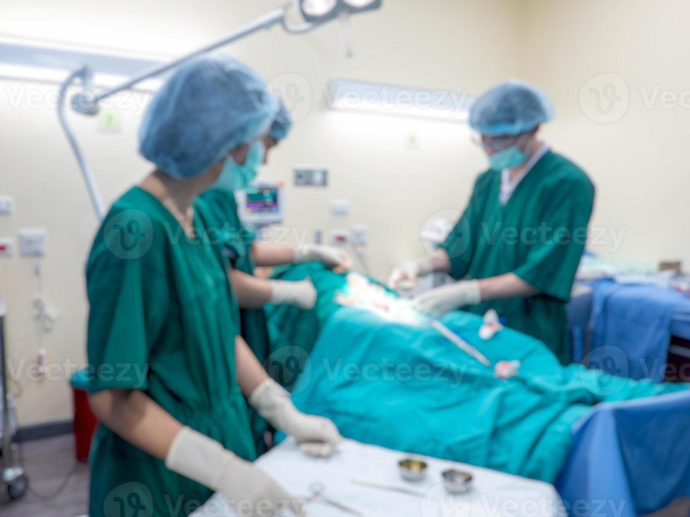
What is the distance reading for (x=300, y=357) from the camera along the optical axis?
2298 mm

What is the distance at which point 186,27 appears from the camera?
3182 mm

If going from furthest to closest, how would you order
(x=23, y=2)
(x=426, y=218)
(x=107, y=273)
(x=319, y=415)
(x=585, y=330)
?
(x=426, y=218)
(x=585, y=330)
(x=23, y=2)
(x=319, y=415)
(x=107, y=273)

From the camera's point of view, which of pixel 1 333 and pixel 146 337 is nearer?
pixel 146 337

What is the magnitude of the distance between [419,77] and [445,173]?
79 centimetres

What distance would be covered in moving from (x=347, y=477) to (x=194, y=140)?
799 mm

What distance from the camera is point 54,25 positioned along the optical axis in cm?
282

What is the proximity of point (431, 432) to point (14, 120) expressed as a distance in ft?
8.87

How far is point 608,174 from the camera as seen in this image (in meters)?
4.11

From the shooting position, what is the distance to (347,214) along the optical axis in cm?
395

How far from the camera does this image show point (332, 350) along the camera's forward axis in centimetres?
199

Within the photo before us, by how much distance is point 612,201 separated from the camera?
408cm

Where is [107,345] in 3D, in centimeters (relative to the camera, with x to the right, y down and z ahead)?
(-44, 16, 97)

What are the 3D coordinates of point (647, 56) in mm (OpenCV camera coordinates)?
(2110, -1412, 3744)

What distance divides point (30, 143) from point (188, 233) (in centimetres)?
222

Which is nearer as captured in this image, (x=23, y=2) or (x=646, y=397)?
(x=646, y=397)

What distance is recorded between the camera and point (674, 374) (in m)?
3.19

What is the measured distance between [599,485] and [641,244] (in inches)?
123

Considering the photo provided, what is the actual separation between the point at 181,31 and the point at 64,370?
2.16 meters

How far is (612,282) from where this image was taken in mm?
3405

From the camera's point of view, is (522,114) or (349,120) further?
(349,120)

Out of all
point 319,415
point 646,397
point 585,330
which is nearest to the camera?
point 646,397

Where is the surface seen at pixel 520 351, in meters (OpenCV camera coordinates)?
(0.59, 0.31, 1.80)
